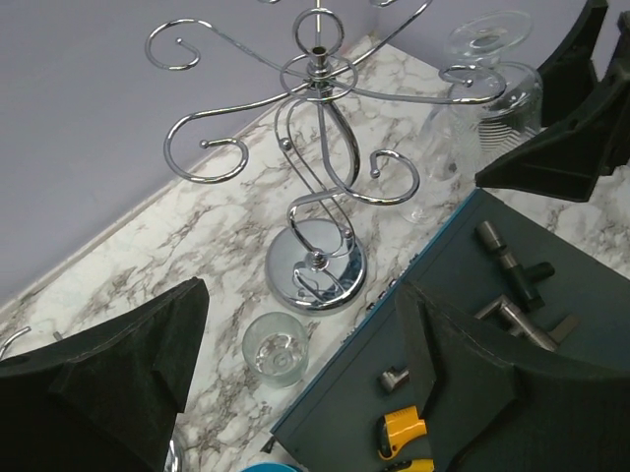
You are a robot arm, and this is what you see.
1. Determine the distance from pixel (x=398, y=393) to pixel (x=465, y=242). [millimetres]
~226 millimetres
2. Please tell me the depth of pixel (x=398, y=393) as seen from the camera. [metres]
Roughly 0.435 metres.
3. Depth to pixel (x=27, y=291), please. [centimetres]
Estimated at 54.2 centimetres.
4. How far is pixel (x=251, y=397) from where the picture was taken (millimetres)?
474 millimetres or so.
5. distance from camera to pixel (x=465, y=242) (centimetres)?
I'd estimate 53.1 centimetres.
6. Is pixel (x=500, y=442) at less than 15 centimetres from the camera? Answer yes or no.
yes
